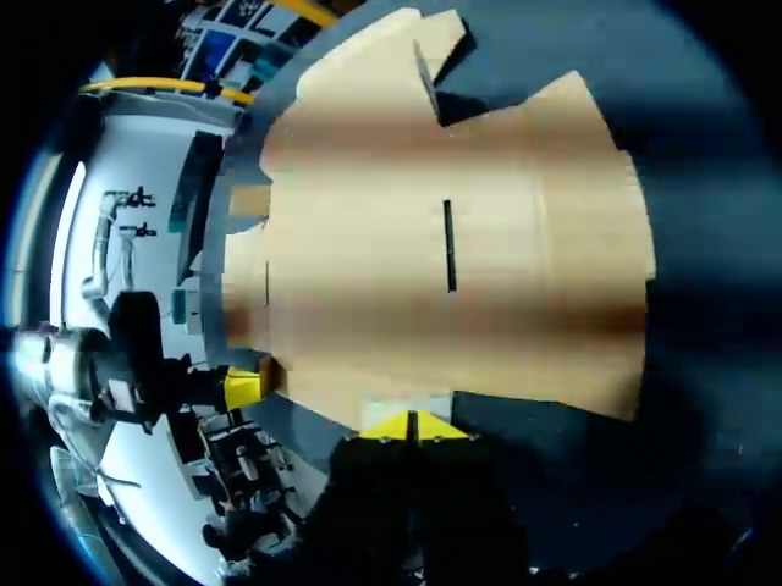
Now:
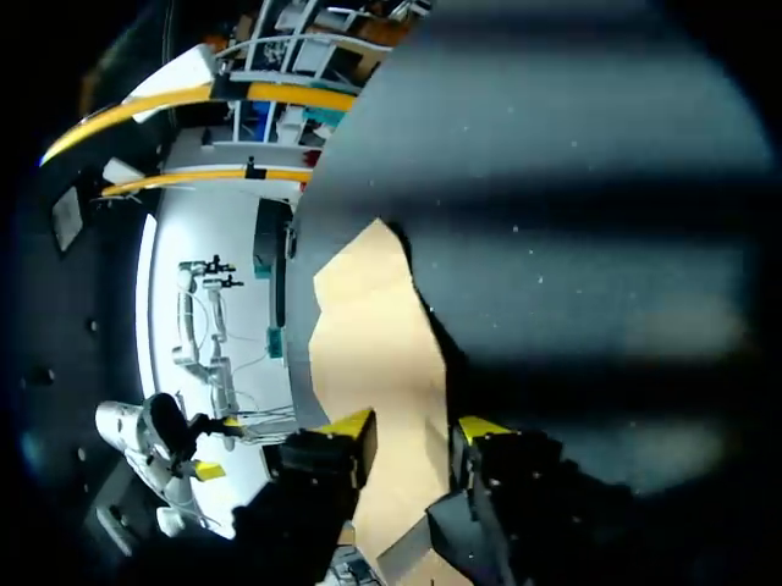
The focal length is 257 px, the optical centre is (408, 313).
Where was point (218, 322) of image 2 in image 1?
[126, 275]
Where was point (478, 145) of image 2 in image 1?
out of view
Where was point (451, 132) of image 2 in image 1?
out of view
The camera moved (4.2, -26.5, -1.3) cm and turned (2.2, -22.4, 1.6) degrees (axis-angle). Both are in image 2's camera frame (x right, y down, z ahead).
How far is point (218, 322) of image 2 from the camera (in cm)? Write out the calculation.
Match in image 1: (126, 275)
Lens distortion: too large to triangulate
Depth by eye ≈ 178.8 cm
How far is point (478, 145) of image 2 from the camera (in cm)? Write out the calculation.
Match in image 1: out of view, so can't triangulate
Depth by eye ≈ 9.2 cm
